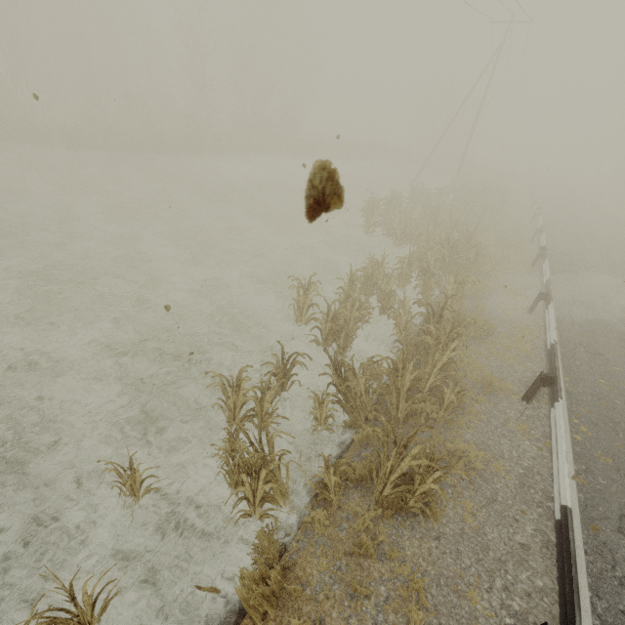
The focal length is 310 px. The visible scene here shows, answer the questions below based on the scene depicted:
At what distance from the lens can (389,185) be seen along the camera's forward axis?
29.6m

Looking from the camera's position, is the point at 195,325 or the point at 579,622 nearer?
the point at 579,622

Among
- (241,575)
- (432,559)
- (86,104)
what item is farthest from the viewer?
(86,104)

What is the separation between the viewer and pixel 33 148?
22422 mm

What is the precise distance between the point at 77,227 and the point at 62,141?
15.1m

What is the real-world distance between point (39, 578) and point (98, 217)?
14347mm

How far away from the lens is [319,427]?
6.42 m

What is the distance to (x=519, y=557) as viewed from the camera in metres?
4.74

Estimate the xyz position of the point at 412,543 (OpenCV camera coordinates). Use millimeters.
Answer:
(1508, 3479, 4707)

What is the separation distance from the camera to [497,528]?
5043 millimetres

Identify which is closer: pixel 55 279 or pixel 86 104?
pixel 55 279

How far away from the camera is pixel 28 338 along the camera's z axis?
25.5 ft

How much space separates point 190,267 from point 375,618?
36.8ft

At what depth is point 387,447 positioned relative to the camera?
452 centimetres

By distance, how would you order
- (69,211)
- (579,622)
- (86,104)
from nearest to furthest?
(579,622) → (69,211) → (86,104)

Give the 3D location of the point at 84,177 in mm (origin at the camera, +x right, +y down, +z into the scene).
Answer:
(-13807, -8190, 18922)

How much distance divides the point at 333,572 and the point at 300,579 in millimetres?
459

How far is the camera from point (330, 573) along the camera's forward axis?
4.29 meters

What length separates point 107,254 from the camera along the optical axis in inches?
464

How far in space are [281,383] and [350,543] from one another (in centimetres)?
305

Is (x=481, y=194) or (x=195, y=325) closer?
(x=195, y=325)

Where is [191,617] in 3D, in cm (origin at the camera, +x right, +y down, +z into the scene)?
(-158, 399, 409)

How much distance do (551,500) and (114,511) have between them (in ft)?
24.2
